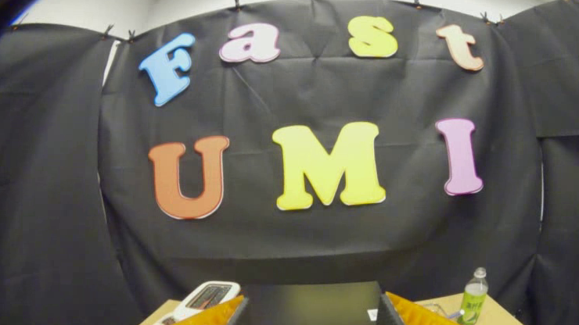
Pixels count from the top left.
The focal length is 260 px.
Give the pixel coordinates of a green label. (x=473, y=302)
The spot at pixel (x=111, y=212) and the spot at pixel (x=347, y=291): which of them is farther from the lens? I'd go with the spot at pixel (x=111, y=212).
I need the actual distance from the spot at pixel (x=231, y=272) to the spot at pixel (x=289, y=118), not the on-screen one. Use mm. Somewhere around 589 mm.
